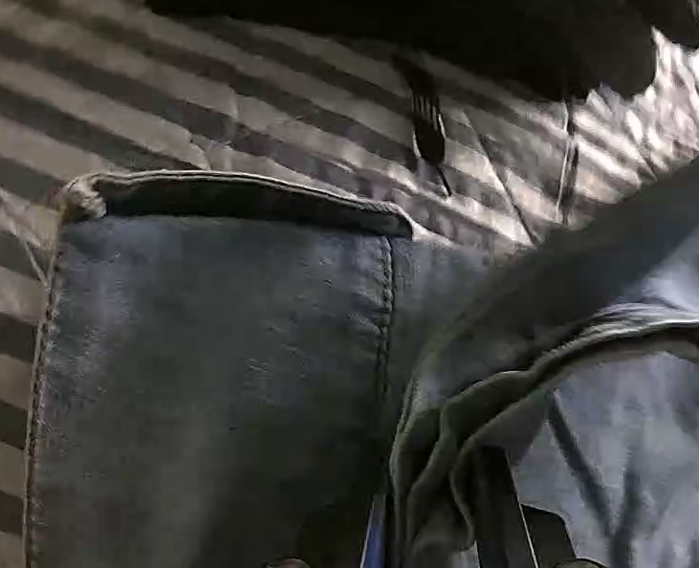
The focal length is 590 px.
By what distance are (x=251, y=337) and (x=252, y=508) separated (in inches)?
1.66

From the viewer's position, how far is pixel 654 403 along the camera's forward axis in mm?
209

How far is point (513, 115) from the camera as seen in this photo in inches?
9.67

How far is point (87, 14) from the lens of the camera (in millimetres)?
187

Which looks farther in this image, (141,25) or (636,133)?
(636,133)

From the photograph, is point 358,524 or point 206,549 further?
point 206,549

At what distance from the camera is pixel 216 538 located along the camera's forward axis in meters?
0.129

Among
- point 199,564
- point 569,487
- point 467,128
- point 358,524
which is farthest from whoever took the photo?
point 467,128

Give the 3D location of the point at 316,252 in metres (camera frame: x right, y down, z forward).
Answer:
(-0.009, -0.008, 0.154)

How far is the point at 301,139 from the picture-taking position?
0.201 meters

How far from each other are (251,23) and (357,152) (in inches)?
2.71

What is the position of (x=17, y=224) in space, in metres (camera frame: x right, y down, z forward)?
(-0.101, -0.018, 0.157)

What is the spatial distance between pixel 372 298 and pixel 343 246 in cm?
1.6

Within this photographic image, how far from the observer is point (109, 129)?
0.176 meters

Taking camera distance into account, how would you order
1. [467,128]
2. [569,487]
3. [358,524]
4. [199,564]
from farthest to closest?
1. [467,128]
2. [569,487]
3. [199,564]
4. [358,524]

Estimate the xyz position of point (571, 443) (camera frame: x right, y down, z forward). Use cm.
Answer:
(7.6, 5.6, 18.8)

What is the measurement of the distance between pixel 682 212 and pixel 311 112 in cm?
13.2

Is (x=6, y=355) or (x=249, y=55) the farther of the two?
(x=249, y=55)

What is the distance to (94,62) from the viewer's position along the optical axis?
0.182m

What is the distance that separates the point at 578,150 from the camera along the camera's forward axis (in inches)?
9.97

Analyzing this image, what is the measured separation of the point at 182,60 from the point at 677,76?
0.310 m

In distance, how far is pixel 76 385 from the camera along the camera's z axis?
0.415 feet

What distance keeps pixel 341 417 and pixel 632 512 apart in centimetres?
12.1
